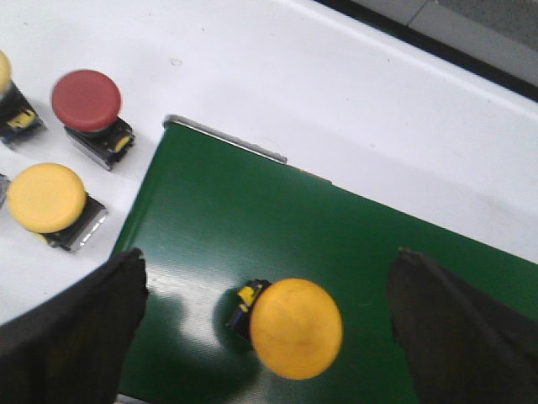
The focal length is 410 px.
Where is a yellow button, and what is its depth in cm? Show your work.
Pixel: (296, 320)
Edge pixels: (250, 329), (342, 329)
Size in the image = 342 − 250 = 92 px
True size ≈ 3.8 cm
Distance = focal length × true size ÷ size in the image = 410 × 3.8 ÷ 92 = 16.9 cm
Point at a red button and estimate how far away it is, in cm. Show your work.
Pixel: (87, 98)
Edge pixels: (86, 70), (86, 130)
Size in the image = 130 − 70 = 60 px
True size ≈ 3.7 cm
Distance = focal length × true size ÷ size in the image = 410 × 3.7 ÷ 60 = 25.3 cm
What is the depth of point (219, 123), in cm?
33.8
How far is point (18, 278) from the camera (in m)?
0.276
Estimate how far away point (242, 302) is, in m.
0.232
